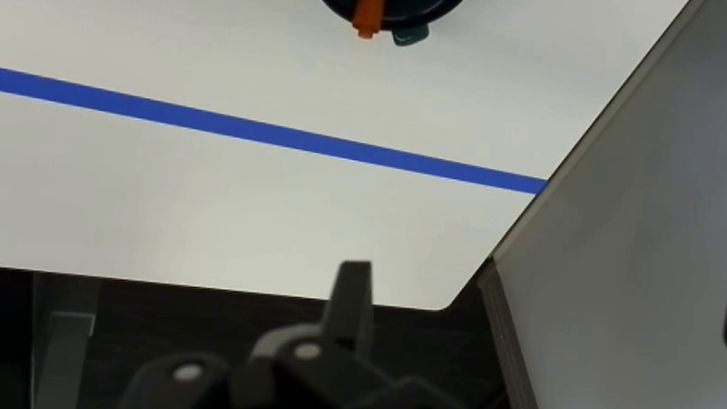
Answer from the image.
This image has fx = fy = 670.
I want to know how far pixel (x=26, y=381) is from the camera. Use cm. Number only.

113.6

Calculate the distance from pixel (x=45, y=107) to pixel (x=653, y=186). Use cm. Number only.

121.4

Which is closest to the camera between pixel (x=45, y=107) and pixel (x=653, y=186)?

pixel (x=45, y=107)

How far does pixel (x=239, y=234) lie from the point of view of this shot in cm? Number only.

69.9

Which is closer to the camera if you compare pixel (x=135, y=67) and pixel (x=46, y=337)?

pixel (x=135, y=67)

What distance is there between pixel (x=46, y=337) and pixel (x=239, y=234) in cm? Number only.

70.9

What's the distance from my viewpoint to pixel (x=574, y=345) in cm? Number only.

157.5

